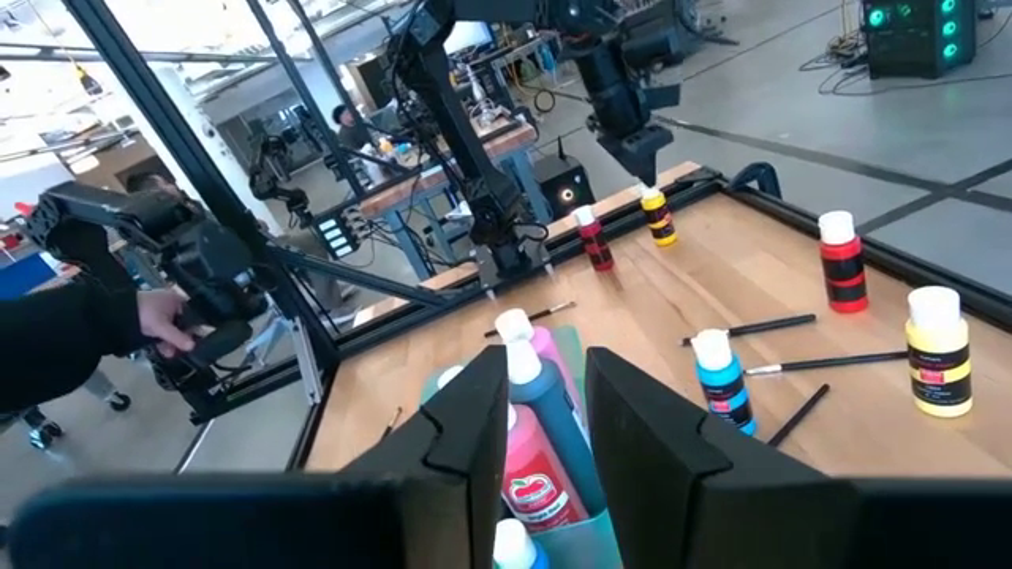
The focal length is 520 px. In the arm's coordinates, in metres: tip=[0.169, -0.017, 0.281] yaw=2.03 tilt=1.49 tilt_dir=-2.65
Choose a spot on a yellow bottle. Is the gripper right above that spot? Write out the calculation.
Yellow bottle: at (936, 324)
Spot straight below the gripper: below the picture
Offset right in the picture ~ 0.211 m
Offset up in the picture ~ 0.209 m
Picture right, in the arm's axes = (cos(yaw), sin(yaw)) = (cos(2.03), sin(2.03)) = (-0.443, 0.896)
Picture up, in the arm's axes = (-sin(yaw), cos(yaw)) = (-0.896, -0.443)
Move = offset right * picture right + offset up * picture up = 0.211 * (-0.443, 0.896) + 0.209 * (-0.896, -0.443) = (-0.281, 0.096) m
Target = tip + move = (0.169, -0.017) + (-0.281, 0.096) = (-0.112, 0.079) m
Distance to move = sqrt((-0.281)**2 + 0.096**2) = 0.297 m
Lined up (within 0.02 m)? 0.297 >= 0.02, so no
